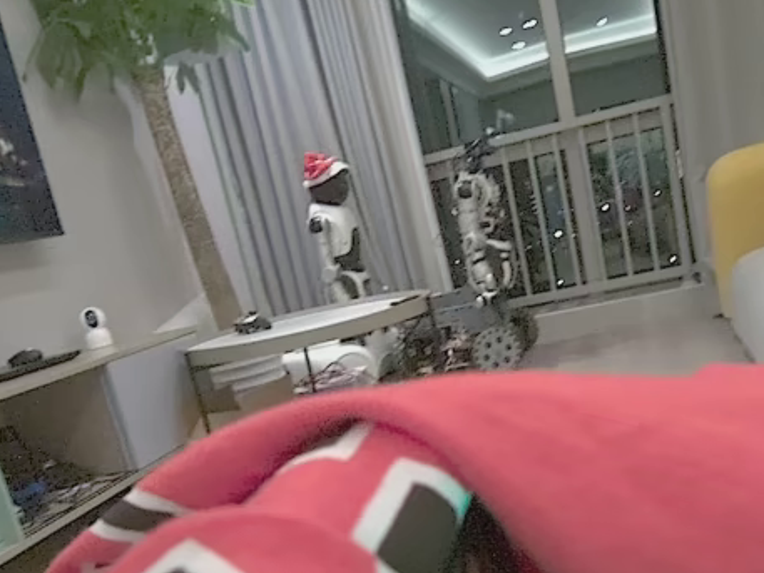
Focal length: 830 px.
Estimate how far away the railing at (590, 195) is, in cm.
384.8
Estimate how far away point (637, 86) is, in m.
3.747
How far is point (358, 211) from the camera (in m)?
3.809
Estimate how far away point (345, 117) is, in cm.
377.1
